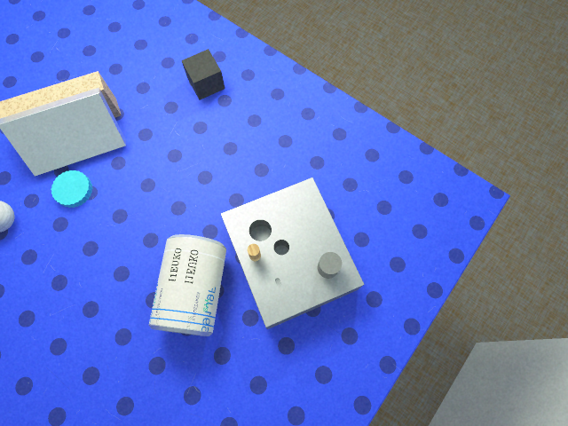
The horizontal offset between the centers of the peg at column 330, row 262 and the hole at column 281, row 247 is 61 millimeters.
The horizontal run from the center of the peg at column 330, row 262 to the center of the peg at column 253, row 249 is 89 millimeters.
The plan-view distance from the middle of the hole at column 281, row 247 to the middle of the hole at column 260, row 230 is 34 millimeters.
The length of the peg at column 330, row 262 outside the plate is 29 millimeters.
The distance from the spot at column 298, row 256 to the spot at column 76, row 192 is 316 millimeters.
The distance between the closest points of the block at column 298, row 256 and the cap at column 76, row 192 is 192 millimeters.
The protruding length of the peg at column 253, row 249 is 31 millimeters.
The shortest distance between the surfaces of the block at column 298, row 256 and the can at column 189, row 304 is 9 millimeters.
